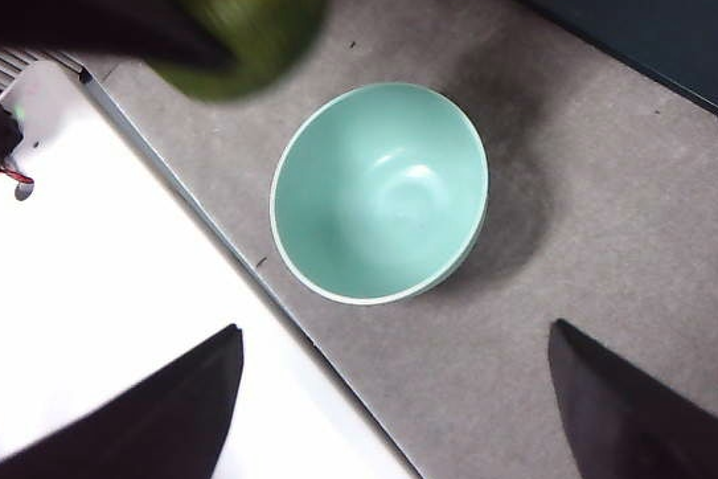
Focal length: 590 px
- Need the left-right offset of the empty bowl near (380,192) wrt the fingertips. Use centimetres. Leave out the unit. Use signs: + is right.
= -1.0
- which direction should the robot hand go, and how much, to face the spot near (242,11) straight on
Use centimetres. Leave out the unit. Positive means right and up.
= [-4.1, 6.1]
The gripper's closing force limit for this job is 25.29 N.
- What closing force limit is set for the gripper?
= The gripper's closing force limit is 25.29 N.
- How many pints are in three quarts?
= Six pints
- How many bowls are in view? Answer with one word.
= One
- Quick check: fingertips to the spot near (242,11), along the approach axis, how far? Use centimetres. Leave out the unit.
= 6.2
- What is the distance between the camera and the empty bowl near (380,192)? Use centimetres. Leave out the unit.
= 35.9
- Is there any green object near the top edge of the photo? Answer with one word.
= Yes
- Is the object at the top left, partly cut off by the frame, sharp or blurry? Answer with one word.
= Blurry
